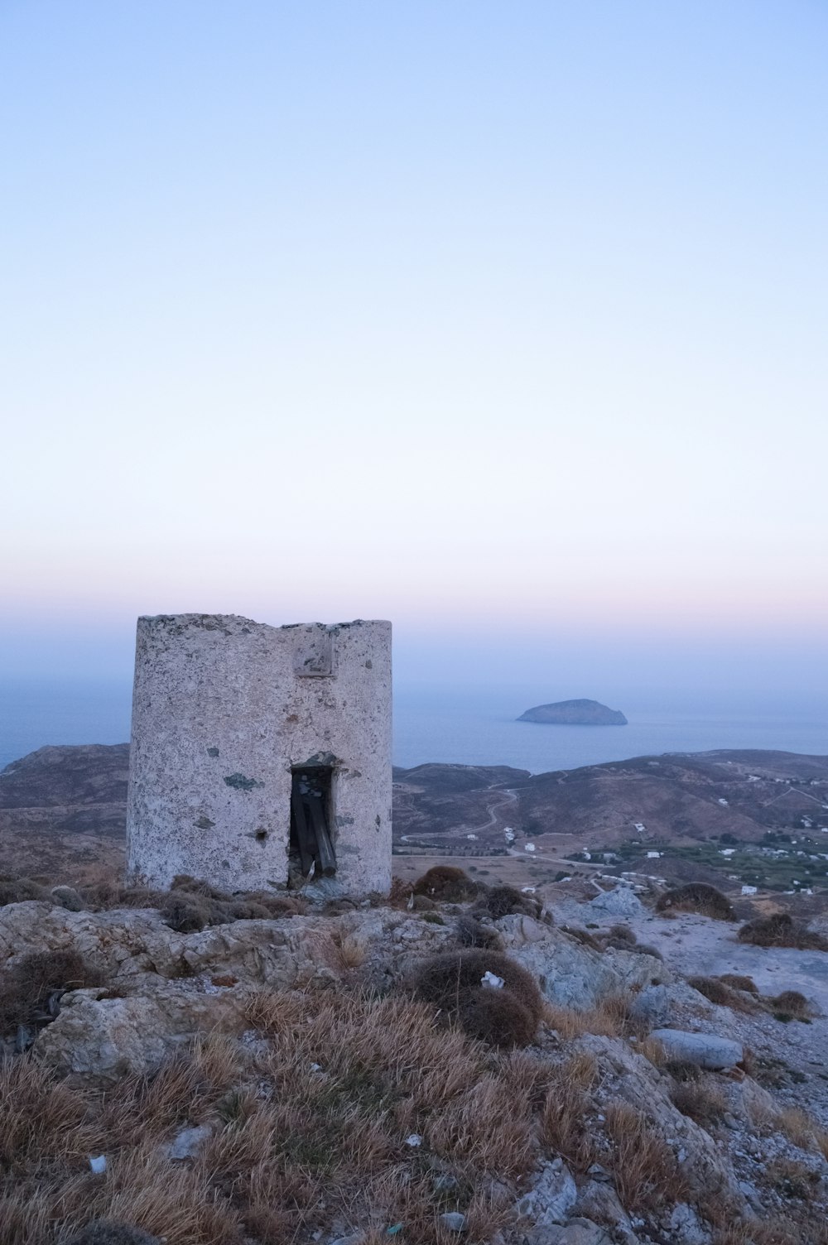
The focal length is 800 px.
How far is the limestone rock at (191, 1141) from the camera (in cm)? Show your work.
Opposite edges: (203, 1124), (173, 1162)
Actual size ≈ 27.2 cm
Apparent size = sqrt((203 - 173)^2 + (1162 - 1124)^2) = 48 px
Distance = focal length * actual size / apparent size = 800 * 27.2 / 48 = 453.3 cm
